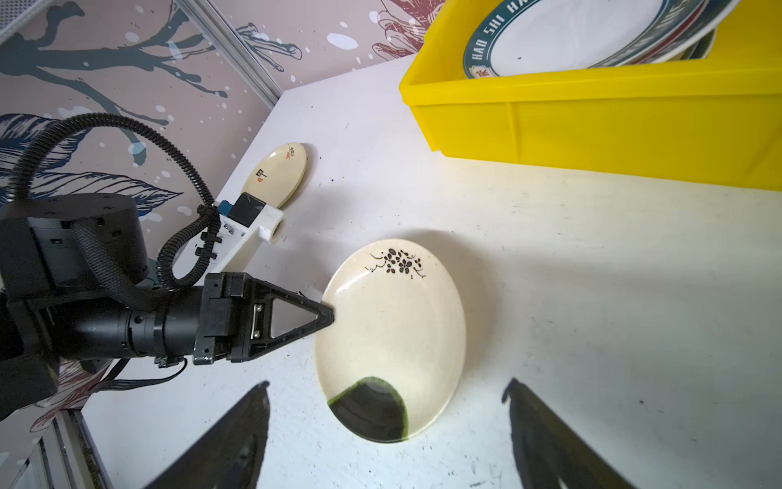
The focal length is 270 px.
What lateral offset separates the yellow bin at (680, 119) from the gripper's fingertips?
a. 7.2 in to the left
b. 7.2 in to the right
b

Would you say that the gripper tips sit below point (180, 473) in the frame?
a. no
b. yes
a

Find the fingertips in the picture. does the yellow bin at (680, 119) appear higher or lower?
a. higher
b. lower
a

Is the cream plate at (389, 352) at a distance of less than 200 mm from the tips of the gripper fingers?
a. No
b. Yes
b

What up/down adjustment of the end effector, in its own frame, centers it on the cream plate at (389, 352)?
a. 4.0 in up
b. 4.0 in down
b

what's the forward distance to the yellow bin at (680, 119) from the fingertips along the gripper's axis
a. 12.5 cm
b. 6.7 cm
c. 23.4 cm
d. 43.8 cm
a

